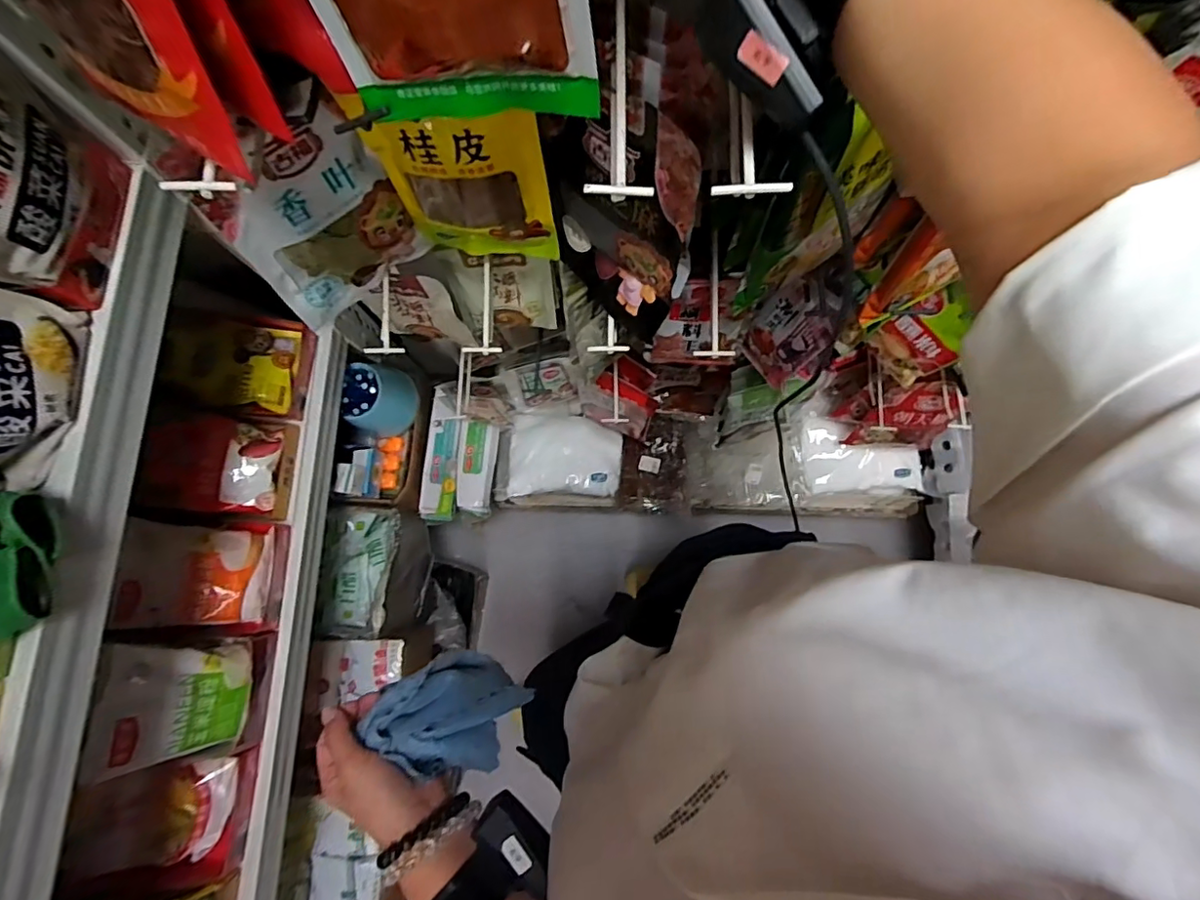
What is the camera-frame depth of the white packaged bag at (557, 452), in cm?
114.4
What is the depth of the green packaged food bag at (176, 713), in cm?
69.9
